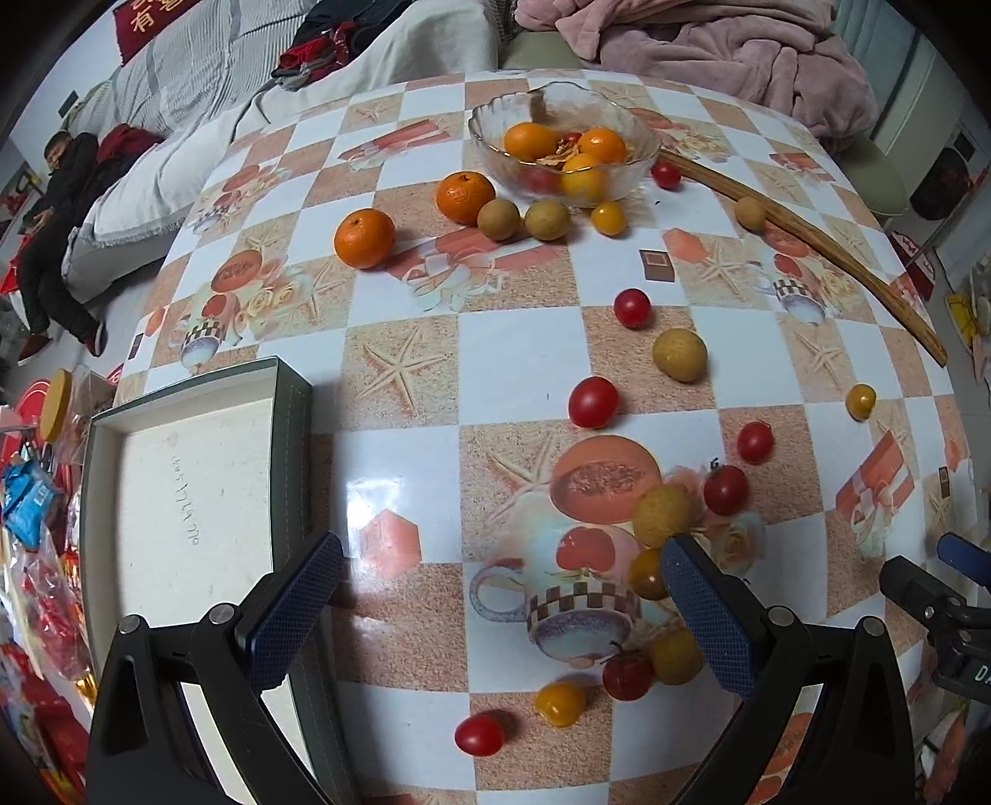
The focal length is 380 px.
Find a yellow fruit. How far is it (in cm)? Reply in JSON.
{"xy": [666, 509], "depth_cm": 14.1}
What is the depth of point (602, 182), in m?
0.184
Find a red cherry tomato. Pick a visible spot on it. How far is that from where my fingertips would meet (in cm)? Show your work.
Where the fingertips would meet: at (498, 522), depth ≈ 13.1 cm
Red cherry tomato: at (593, 404), depth ≈ 16.2 cm
Ahead = object depth − fingertip depth = 16.2 − 13.1 = 3.1 cm
Right of the fingertips ≈ 4.1 cm
Down from the fingertips ≈ -4.3 cm
Total distance = √(ahead² + right² + down²) = √(3.1² + 4.1² + (-4.3)²) = 6.7 cm
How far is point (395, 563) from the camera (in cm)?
16.2
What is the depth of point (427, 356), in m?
0.193
